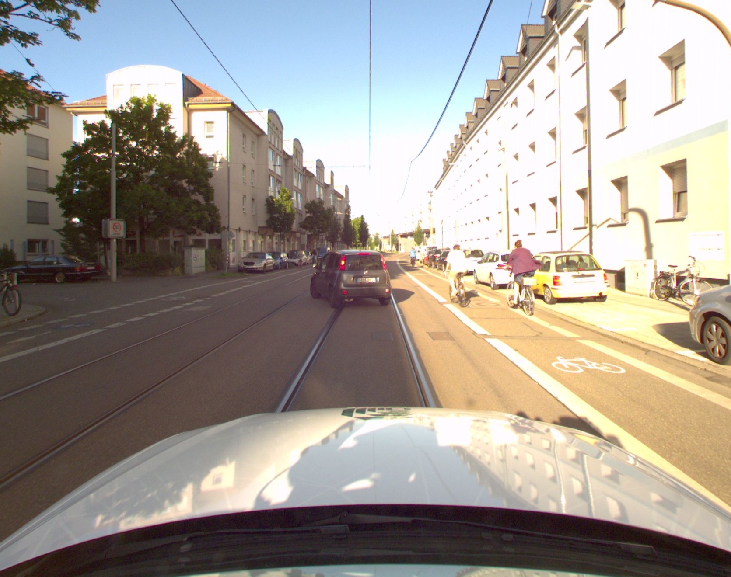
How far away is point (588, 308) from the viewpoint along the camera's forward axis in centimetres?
1037

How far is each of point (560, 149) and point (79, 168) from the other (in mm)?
27902

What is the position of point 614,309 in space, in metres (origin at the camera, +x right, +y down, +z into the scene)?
(5.89, 0.47, 10.05)

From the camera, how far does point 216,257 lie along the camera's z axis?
3045 centimetres

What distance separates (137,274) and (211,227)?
19.4ft

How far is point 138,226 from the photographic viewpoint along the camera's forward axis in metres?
27.8

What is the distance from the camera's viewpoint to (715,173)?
9691 millimetres

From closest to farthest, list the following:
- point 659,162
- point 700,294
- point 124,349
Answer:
point 700,294 < point 124,349 < point 659,162

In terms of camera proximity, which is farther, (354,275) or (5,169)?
(5,169)

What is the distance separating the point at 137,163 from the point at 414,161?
656 inches

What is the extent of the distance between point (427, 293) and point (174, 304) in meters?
8.05

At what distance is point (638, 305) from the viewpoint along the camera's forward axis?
10429 mm

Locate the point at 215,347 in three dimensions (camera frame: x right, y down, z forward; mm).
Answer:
(-2379, 908, 6890)

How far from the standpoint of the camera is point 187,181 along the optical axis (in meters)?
28.2

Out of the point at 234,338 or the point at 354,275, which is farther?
the point at 354,275

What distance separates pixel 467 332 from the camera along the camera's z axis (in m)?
7.82

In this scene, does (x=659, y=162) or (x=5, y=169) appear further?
(x=5, y=169)

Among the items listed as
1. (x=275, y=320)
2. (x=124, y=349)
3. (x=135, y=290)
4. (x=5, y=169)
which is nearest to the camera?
(x=124, y=349)

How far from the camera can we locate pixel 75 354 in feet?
21.4

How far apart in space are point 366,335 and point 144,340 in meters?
3.84

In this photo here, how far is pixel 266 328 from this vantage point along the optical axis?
8.44 meters

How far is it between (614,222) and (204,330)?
13303 mm

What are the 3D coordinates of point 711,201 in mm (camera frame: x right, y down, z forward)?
(8276, -2053, 9868)
